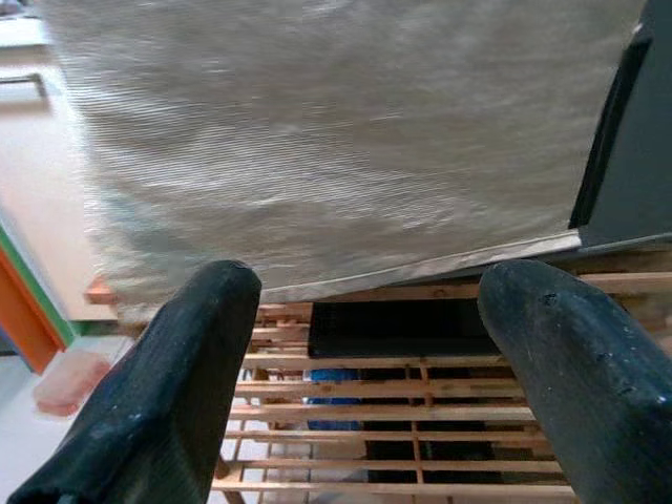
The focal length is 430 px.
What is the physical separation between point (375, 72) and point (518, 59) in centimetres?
7.4

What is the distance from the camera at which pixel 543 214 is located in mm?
279

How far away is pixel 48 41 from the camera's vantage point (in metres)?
0.204

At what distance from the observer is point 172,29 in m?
0.200

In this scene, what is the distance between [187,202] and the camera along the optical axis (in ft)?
0.833

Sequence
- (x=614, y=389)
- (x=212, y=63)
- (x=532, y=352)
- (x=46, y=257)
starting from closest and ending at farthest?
1. (x=614, y=389)
2. (x=532, y=352)
3. (x=212, y=63)
4. (x=46, y=257)

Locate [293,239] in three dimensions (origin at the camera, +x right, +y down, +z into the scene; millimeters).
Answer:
(-27, -4, 271)

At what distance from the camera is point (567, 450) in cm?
7.4

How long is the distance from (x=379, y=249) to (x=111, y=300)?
19.2 centimetres

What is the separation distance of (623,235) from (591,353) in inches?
11.65

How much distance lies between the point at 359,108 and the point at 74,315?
43.53 inches

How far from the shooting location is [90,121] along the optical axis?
0.743ft

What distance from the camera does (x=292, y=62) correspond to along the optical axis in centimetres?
20.6

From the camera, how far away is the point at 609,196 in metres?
0.282

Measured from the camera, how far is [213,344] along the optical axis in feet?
0.233

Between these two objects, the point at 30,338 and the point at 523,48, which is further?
the point at 30,338

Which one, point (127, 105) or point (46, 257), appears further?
point (46, 257)

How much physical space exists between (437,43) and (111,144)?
0.589ft

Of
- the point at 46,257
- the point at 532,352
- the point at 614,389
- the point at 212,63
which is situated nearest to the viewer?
the point at 614,389

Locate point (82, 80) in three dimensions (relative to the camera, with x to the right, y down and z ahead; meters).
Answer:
(-0.128, -0.084, 0.214)

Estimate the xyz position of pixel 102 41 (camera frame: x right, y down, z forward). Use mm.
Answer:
(-112, -98, 203)

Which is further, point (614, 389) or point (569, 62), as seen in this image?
point (569, 62)

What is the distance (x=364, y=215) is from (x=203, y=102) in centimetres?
11.2
